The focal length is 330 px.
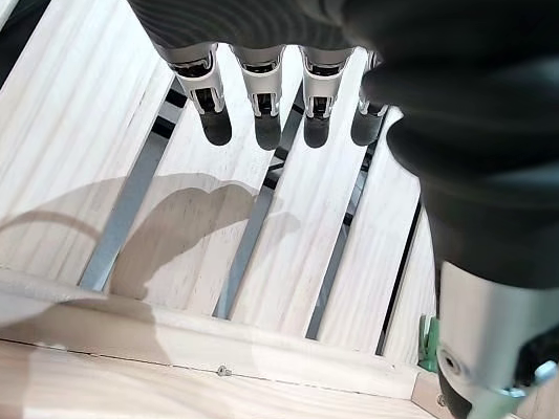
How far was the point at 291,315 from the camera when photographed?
0.773 feet

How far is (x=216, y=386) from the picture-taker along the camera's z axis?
16.6 centimetres

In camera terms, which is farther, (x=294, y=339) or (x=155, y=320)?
(x=294, y=339)

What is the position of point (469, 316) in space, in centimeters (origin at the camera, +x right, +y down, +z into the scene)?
(4.1, 2.3, 6.9)

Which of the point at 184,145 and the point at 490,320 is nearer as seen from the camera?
the point at 490,320

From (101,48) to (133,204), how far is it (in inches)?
3.26

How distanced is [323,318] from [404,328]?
0.087 metres

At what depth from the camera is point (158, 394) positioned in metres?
0.135

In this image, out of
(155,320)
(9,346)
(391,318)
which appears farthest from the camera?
(391,318)

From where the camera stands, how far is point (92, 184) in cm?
17.7

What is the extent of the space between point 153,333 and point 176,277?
0.036m

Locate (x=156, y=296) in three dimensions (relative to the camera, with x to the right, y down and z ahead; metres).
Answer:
(-0.070, 0.050, 0.191)

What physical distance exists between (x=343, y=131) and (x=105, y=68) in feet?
0.505

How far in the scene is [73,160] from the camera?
0.173m

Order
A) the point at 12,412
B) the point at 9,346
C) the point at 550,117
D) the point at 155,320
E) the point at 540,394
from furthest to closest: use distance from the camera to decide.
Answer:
the point at 540,394 → the point at 155,320 → the point at 9,346 → the point at 12,412 → the point at 550,117

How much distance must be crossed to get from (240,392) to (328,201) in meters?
0.137

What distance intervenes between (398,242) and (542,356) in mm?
215

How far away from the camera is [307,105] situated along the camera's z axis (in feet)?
0.513

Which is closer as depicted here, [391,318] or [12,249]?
[12,249]

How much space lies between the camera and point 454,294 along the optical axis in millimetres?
70

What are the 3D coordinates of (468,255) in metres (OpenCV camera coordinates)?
(0.036, 0.009, 0.062)

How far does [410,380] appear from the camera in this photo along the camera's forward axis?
0.260 m

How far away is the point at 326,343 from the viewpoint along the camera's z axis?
25.3 centimetres
